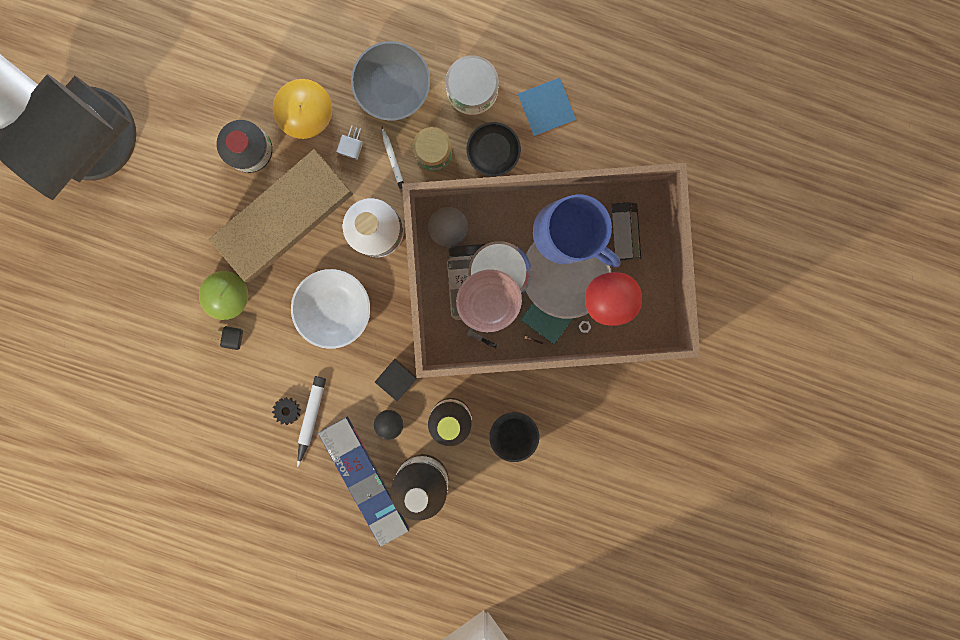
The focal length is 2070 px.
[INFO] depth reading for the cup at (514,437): 3.0 m
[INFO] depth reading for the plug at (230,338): 3.0 m
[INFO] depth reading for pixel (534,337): 3.0 m
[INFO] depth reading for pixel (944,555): 3.0 m
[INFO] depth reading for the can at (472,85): 2.9 m
